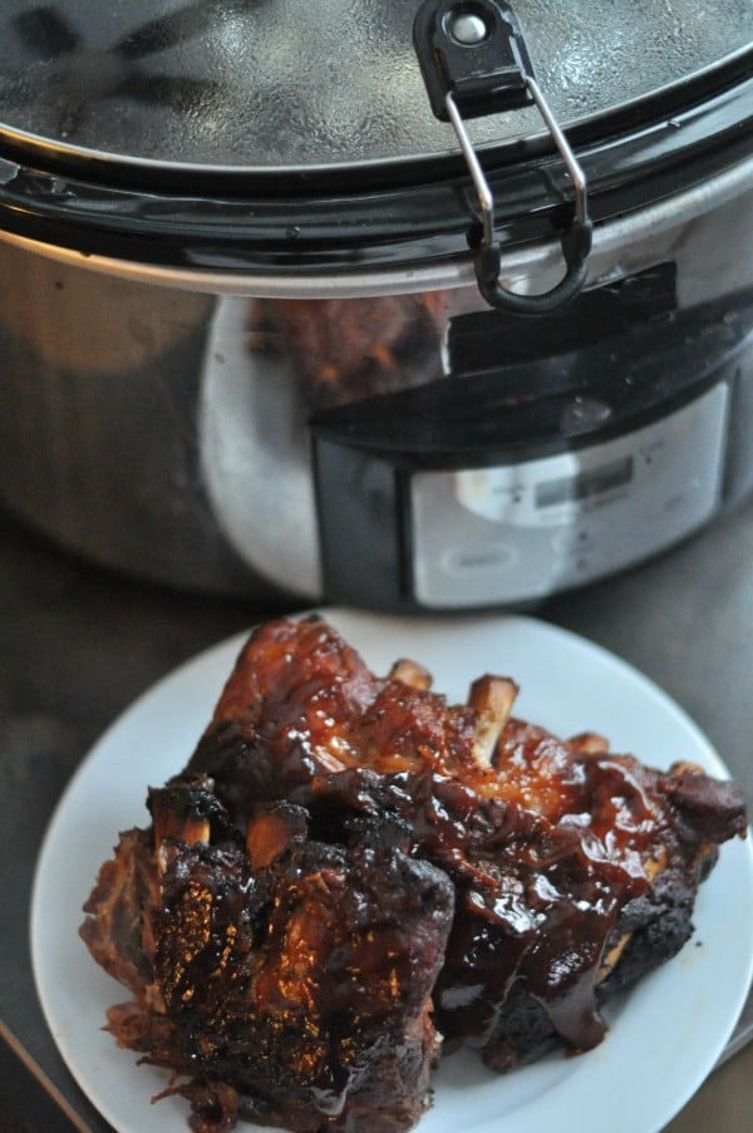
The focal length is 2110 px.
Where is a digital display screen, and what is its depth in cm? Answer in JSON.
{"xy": [585, 483], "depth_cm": 81.5}
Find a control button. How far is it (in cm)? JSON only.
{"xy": [478, 560], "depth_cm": 84.0}
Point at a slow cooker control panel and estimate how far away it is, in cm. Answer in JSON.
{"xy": [565, 512], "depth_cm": 82.5}
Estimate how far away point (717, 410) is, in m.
0.824
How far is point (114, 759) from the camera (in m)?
0.826
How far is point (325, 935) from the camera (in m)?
0.680
